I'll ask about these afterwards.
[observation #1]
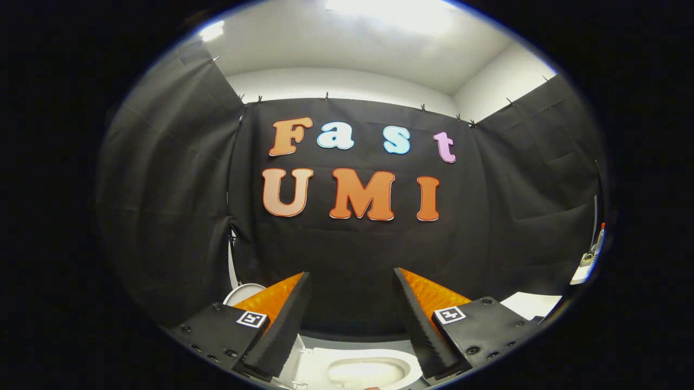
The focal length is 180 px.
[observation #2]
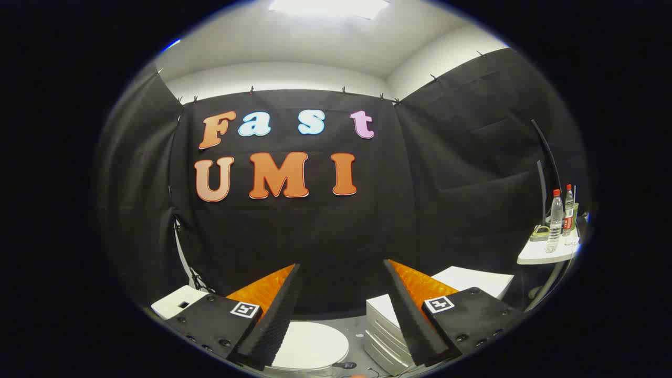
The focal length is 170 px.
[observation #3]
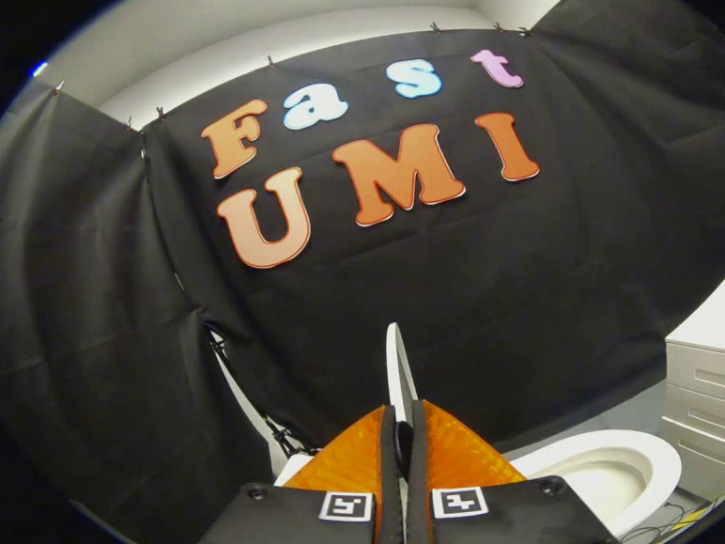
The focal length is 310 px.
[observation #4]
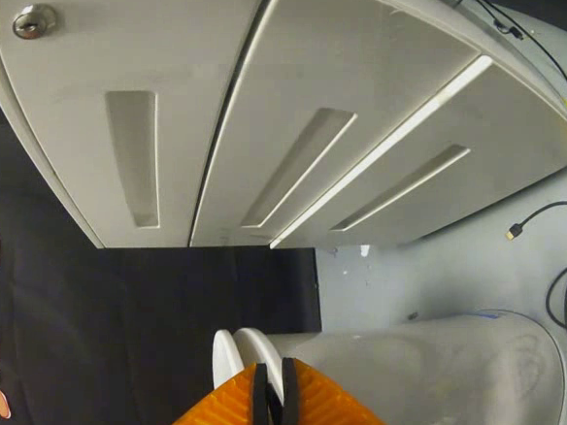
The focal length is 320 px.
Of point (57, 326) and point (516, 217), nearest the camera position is point (516, 217).
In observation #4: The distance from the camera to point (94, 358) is 79.7 cm.
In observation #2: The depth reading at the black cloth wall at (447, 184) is 99.9 cm.
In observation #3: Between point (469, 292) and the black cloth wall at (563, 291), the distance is 39.6 cm.
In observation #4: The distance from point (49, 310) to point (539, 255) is 119.8 cm.
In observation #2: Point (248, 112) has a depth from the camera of 102.6 cm.
